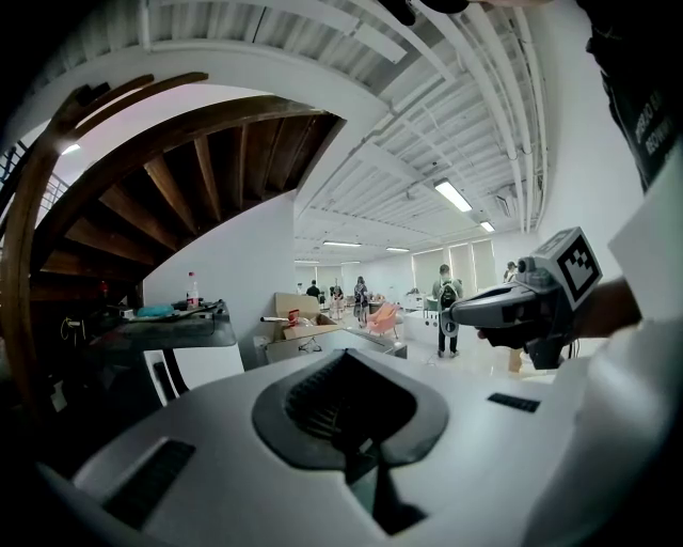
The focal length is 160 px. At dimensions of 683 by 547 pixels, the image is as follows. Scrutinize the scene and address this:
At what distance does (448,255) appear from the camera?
5144 millimetres

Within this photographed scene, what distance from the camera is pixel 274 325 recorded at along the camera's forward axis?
5.176 feet

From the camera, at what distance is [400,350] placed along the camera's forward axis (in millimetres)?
1289

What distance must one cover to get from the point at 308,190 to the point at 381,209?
1.71m

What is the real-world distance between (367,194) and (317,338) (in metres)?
2.28

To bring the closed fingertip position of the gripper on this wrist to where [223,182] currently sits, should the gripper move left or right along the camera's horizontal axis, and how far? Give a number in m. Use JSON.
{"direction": "left", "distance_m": 0.982}

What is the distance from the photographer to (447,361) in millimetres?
2244

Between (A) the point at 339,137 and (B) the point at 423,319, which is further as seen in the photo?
(B) the point at 423,319

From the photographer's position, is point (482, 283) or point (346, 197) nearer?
point (346, 197)

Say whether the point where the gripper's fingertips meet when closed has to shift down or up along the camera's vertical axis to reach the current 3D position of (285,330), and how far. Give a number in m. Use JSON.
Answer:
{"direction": "down", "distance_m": 0.410}

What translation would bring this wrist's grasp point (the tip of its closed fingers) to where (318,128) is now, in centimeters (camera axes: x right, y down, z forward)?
(-20.5, -128.9, 98.5)

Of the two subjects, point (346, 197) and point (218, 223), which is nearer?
point (218, 223)

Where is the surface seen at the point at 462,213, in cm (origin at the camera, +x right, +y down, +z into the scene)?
(240.8, -119.1, 264.7)

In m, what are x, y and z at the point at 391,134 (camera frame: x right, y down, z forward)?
(0.483, -1.355, 1.241)

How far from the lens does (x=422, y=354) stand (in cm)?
270.7

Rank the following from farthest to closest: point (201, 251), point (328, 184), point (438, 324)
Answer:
point (438, 324), point (328, 184), point (201, 251)

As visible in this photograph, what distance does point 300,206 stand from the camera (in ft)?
7.28

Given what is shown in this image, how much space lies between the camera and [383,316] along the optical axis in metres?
3.77

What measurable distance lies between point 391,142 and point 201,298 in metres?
2.39

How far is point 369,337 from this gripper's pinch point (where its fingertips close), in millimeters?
959

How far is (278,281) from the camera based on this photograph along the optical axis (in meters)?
1.86

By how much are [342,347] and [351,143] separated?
154.2 centimetres

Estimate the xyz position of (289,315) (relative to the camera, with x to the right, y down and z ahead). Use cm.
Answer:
(-45.6, 37.7, 135.3)

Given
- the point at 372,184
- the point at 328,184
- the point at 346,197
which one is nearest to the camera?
the point at 328,184

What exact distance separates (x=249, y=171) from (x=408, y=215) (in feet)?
10.30

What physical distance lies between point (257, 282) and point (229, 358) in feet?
4.23

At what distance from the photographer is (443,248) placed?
5267mm
